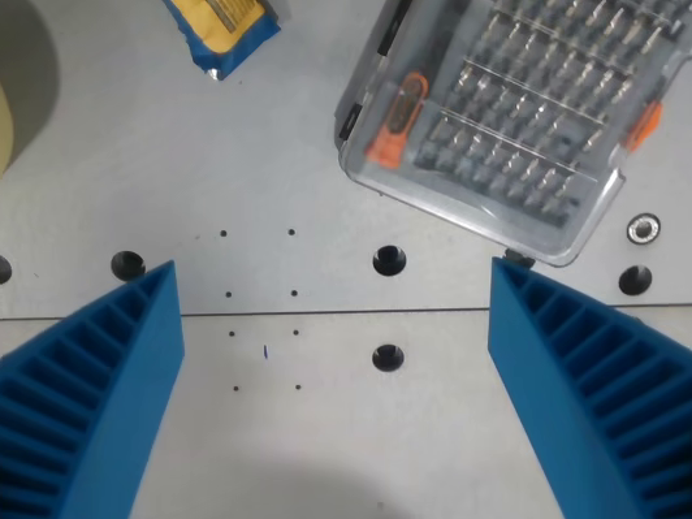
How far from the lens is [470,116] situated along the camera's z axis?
0.37 m

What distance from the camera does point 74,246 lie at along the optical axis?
1.361 feet

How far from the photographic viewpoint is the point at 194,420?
1.511 ft

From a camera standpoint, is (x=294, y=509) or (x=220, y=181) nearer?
(x=220, y=181)

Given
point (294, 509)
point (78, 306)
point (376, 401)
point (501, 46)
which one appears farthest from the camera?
point (294, 509)

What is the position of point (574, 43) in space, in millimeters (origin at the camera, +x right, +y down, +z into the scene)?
(104, -98, 362)

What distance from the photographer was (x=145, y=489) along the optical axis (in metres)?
0.48

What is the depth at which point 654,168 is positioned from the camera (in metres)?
0.41

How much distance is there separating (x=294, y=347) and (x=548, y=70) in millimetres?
198

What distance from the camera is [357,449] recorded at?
47.0 centimetres

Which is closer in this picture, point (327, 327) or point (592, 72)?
point (592, 72)

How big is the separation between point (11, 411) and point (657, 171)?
369 mm

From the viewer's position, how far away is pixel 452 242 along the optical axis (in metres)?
0.42

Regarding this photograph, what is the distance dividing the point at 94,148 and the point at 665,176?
11.38 inches

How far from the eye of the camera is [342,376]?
1.477 ft

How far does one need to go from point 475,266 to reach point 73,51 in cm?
22.9

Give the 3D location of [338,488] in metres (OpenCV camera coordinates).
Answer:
(-0.004, 0.140, 0.481)
